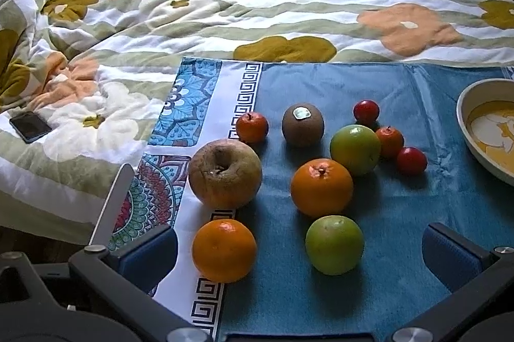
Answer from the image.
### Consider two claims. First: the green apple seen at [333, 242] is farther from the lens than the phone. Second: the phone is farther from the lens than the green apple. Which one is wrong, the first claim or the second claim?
the first claim

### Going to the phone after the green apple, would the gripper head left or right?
left

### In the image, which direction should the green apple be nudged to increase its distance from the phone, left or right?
right

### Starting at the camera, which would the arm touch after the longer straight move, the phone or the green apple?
the phone

